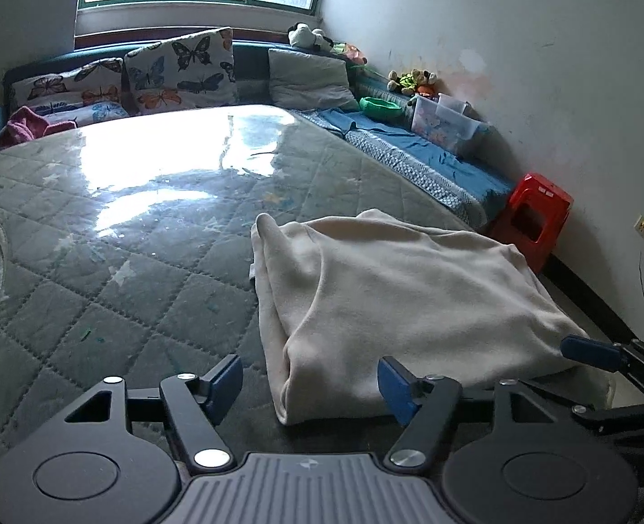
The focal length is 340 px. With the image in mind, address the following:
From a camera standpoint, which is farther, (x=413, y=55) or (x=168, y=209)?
(x=413, y=55)

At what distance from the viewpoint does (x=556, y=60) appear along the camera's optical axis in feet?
4.121

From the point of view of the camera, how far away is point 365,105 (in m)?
1.890

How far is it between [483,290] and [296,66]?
205.2 centimetres

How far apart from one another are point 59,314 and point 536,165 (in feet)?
6.828

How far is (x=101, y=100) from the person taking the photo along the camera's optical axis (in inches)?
48.19

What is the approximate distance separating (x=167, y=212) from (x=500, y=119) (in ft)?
6.627

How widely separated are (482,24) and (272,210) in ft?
7.032

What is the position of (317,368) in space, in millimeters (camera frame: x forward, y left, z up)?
(149, 2, -49)

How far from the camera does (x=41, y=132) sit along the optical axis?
35.50 inches

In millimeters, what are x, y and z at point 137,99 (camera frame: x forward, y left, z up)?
(1353, 915, 832)

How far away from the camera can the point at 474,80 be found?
5.619 feet

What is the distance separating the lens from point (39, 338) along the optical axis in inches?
5.71

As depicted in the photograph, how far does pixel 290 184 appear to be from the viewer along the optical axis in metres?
0.353

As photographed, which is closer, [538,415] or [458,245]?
[538,415]

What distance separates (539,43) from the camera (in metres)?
1.292

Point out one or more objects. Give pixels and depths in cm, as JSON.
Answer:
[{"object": "folded cream garment", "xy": [399, 297], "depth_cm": 21.3}, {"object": "quilted table", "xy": [105, 233], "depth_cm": 22.9}]

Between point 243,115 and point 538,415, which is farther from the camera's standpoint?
point 243,115
